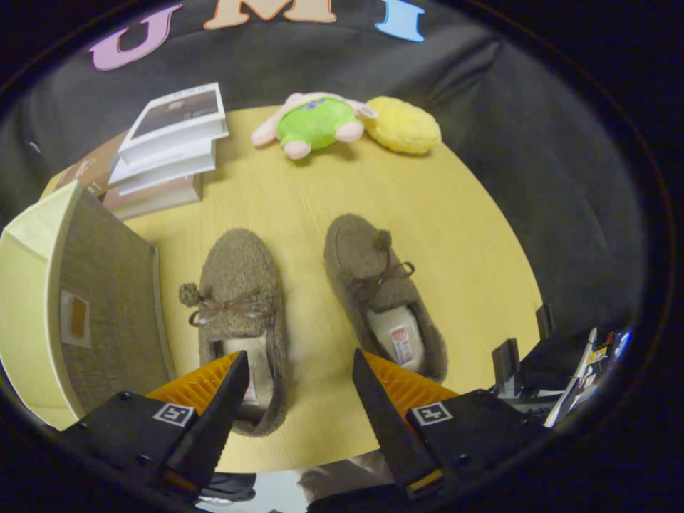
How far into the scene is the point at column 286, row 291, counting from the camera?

approximately 26.7 cm

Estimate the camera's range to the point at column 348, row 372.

approximately 24.0 cm

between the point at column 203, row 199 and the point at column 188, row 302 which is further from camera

the point at column 203, row 199

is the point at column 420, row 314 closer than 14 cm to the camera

nope

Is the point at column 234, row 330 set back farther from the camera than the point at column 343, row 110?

nope

